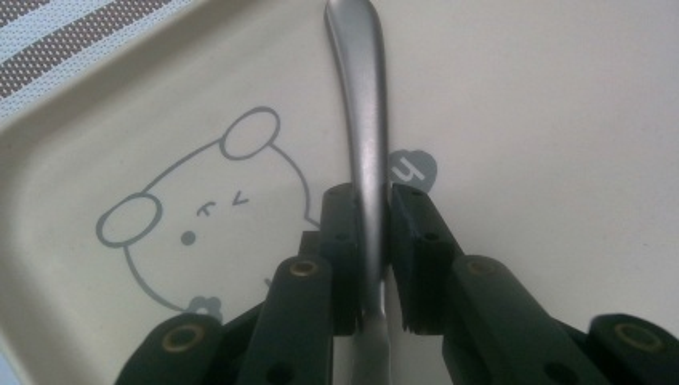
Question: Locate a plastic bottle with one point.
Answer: No plastic bottle in view.

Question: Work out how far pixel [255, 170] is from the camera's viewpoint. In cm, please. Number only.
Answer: 11.4

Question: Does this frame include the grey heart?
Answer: Yes.

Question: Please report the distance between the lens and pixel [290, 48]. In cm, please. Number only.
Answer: 12.1

